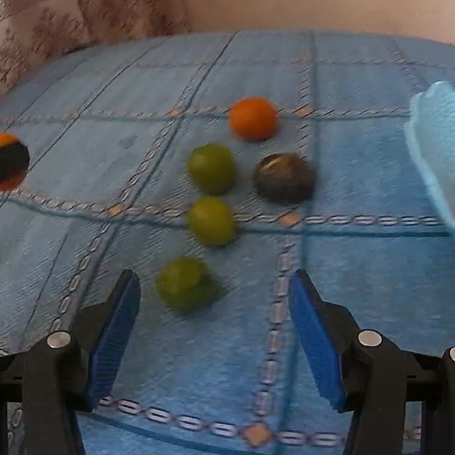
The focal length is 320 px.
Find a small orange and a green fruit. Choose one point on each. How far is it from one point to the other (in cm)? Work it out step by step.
Small orange: pixel (254, 118), depth ≈ 24.8 cm
Green fruit: pixel (210, 166), depth ≈ 21.4 cm
Offset across the image ≈ 5.4 cm
Depth offset = 24.8 - 21.4 = 3.4 cm
Straight-line distance = √(offset across the image² + depth offset²) = √(5.4² + 3.4²) = 6.4 cm
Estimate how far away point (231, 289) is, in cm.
17.4
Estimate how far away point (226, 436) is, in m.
0.117
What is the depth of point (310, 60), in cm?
36.5
